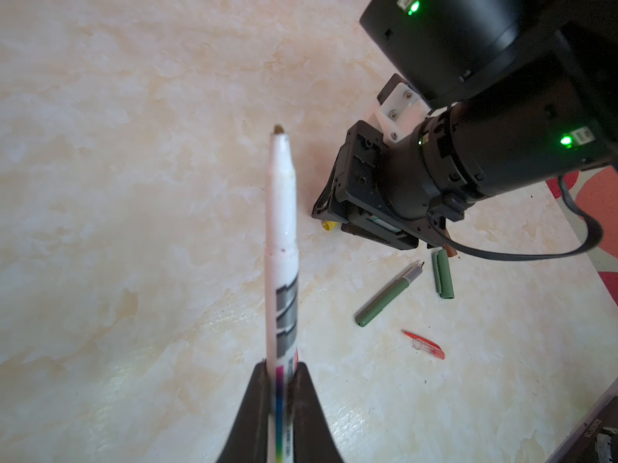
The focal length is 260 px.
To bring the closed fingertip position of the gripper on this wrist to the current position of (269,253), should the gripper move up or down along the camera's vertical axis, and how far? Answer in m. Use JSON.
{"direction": "up", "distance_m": 0.043}

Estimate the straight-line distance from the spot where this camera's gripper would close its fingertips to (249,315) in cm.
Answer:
14.3

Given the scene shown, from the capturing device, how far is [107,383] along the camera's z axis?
0.169 metres

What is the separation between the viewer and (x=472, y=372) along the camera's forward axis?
32.5 centimetres

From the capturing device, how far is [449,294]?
0.334 m

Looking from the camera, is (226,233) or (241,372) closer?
(241,372)

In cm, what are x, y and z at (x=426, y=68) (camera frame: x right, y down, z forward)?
(5.2, -6.9, 12.4)

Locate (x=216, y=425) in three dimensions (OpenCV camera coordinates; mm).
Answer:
(-71, 137, 192)

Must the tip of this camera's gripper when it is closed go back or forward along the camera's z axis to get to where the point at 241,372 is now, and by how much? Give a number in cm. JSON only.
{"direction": "forward", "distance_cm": 11.7}

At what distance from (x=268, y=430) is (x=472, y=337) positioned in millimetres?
344

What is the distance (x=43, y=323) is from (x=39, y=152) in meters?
0.131

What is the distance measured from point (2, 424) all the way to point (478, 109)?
12.72 inches

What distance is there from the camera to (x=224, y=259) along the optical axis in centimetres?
23.4

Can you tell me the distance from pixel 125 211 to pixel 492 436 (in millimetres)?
428

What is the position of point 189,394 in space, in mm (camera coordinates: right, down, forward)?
(-92, 116, 190)

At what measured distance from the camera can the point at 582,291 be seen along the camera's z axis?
0.491 meters

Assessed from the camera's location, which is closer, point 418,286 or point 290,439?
point 290,439

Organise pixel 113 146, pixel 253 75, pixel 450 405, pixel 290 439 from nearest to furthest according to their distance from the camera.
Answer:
pixel 290 439, pixel 113 146, pixel 450 405, pixel 253 75

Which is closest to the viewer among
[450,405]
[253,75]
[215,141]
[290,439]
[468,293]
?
[290,439]

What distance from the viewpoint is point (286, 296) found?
76 millimetres

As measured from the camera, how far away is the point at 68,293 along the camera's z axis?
6.80 inches

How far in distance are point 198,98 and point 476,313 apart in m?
0.418

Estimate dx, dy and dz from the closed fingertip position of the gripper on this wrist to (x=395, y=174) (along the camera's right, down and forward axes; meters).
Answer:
(0.071, -0.087, 0.095)

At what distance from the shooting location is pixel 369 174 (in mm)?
203

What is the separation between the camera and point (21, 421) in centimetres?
14.4

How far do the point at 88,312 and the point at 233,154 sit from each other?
0.607 ft

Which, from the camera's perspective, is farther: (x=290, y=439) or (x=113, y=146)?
(x=113, y=146)
